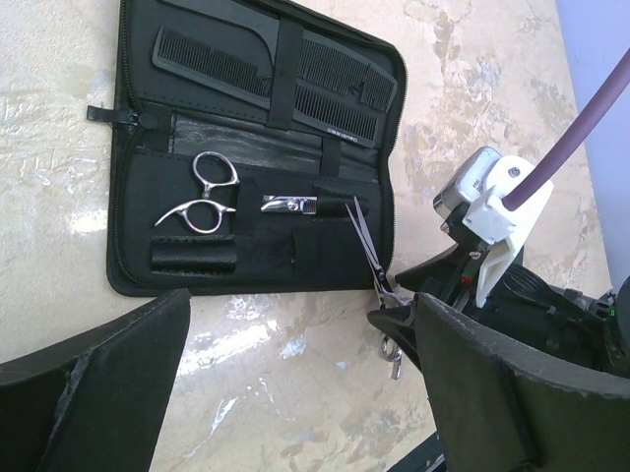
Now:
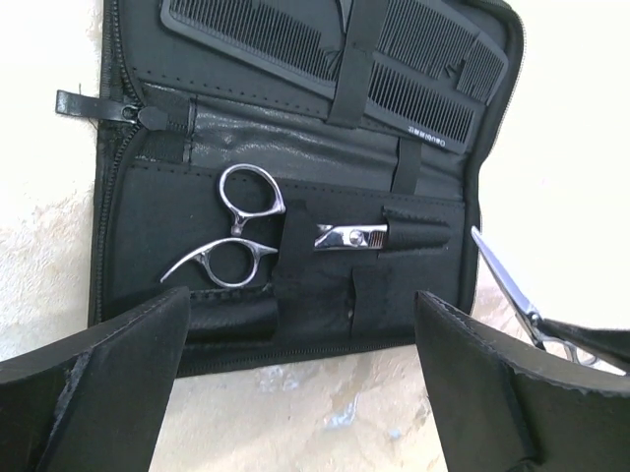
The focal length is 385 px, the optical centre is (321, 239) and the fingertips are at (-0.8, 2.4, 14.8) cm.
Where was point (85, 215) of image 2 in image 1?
[104, 184]
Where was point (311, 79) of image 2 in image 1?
[253, 96]
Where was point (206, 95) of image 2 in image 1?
[182, 108]
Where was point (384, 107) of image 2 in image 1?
[307, 115]
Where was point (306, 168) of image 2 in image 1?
[254, 157]
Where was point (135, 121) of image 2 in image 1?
[136, 123]
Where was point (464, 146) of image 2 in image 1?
[372, 142]
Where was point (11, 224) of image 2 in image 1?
[58, 188]
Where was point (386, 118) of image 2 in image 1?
[310, 122]
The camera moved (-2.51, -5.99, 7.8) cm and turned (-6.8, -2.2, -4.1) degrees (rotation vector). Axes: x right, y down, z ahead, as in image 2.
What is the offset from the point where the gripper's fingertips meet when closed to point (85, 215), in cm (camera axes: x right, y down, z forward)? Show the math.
In image 1: (104, 184)
Lens distortion: small
Corrected for the turn = (104, 184) rotated by (6.8, 2.2, 4.1) degrees = (124, 123)
Shift in y = 123 - 215 = -92 px
Pixels from centre = 123 - 239 = -116 px
Depth = (focal length * move down - pixels from centre * move ahead) / shift = (385 * (-5.99) - (-116) * 7.8) / (-92) = (-2306.15 - (-904.8)) / (-92) = -1401.35 / (-92) = 15.2 cm
Right of the camera = (x - centre x) * depth / focal length = (85 - 321) * 15.2 / 385 = -9.3 cm
Down from the camera = (y - centre y) * depth / focal length = (215 - 239) * 15.2 / 385 = -0.9 cm
Offset = (right, down, depth) - fingertips = (-9.3, -0.9, 15.2) - (-0.8, 2.4, 14.8) = (-8.5, -3.3, 0.4) cm
Between the fingers? no
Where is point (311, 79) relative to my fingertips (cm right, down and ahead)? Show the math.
In image 1: (253, 96)
Lens distortion: small
Corrected for the turn = (253, 96) rotated by (6.8, 2.2, 4.1) degrees = (277, 38)
Shift in y = 38 - 79 = -41 px
Pixels from centre = 38 - 239 = -201 px
Depth = (focal length * move down - pixels from centre * move ahead) / shift = (385 * (-5.99) - (-201) * 7.8) / (-41) = (-2306.15 - (-1567.8)) / (-41) = -738.35 / (-41) = 18.0 cm
Right of the camera = (x - centre x) * depth / focal length = (311 - 321) * 18.0 / 385 = -0.5 cm
Down from the camera = (y - centre y) * depth / focal length = (79 - 239) * 18.0 / 385 = -7.5 cm
Offset = (right, down, depth) - fingertips = (-0.5, -7.5, 18.0) - (-0.8, 2.4, 14.8) = (0.3, -9.9, 3.2) cm
Between the fingers? no
